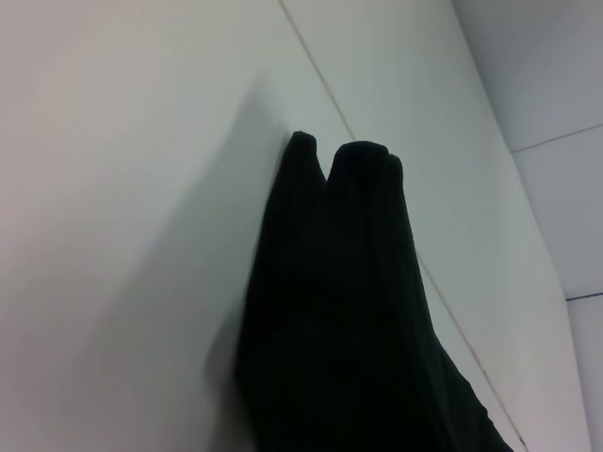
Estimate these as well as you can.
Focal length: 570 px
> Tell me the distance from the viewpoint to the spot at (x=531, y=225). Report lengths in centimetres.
About 101.0 cm.
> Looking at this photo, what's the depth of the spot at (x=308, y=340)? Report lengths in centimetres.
20.2 cm.
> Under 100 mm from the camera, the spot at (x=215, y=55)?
No
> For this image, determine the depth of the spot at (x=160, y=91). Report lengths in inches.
Maybe 7.8 in.
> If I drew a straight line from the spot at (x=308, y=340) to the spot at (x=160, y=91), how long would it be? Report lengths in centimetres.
That's roughly 10.0 cm.
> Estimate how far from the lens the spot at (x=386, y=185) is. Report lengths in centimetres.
Roughly 22.0 cm from the viewpoint.
